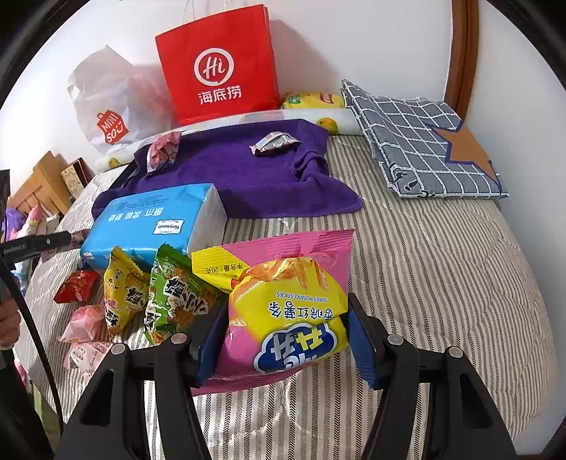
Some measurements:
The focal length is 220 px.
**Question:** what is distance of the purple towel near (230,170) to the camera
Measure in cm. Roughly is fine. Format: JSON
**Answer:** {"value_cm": 30}

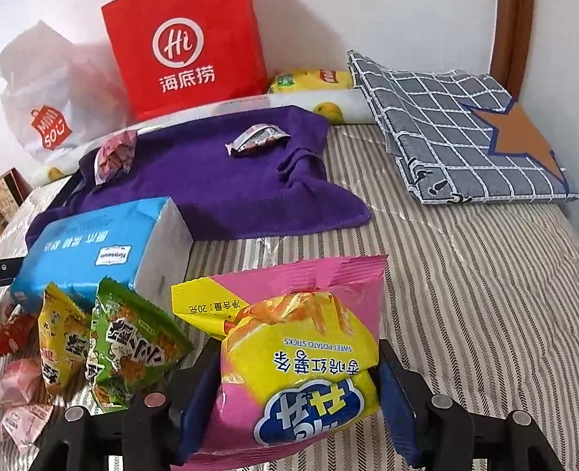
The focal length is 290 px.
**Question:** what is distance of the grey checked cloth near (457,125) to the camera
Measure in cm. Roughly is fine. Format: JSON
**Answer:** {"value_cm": 31}

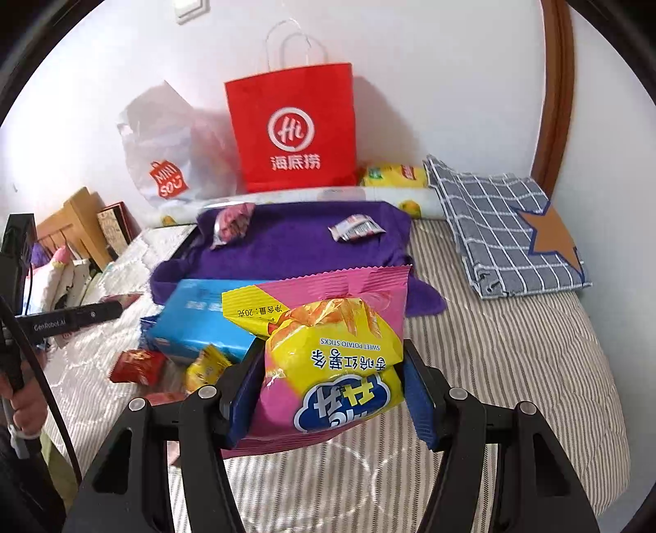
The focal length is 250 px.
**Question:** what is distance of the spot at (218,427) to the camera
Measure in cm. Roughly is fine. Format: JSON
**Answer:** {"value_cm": 6}

